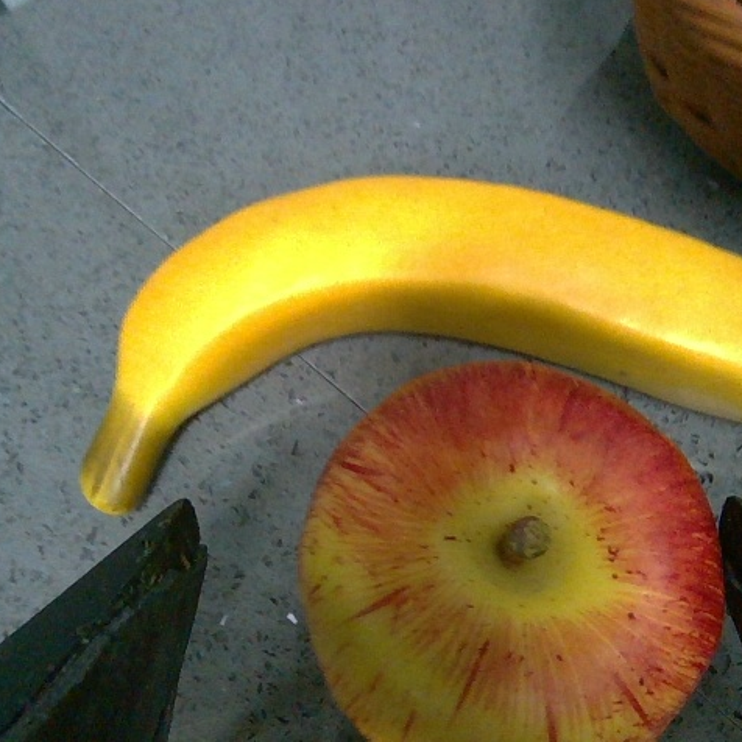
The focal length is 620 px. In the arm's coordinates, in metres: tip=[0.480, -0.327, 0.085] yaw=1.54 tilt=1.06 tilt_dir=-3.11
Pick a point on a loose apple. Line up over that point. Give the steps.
Loose apple: at (516, 557)
Spot straight below the gripper: (445, 507)
Offset right in the image ≈ 0.009 m
Offset up in the image ≈ -0.011 m
Image right, in the arm's axes = (cos(yaw), sin(yaw)) = (cos(1.54), sin(1.54)) = (0.031, 1.000)
Image up, in the arm's axes = (-sin(yaw), cos(yaw)) = (-1.000, 0.031)
Move = offset right × image right + offset up × image up = 0.009 × (0.031, 1.000) + (-0.011) × (-1.000, 0.031) = (0.011, 0.009) m
Target = tip + move = (0.480, -0.327) + (0.011, 0.009) = (0.491, -0.318) m
Distance to move = √(0.011² + 0.009²) = 0.014 m
Lined up already (within 0.02 m)? 0.014 < 0.02, so yes
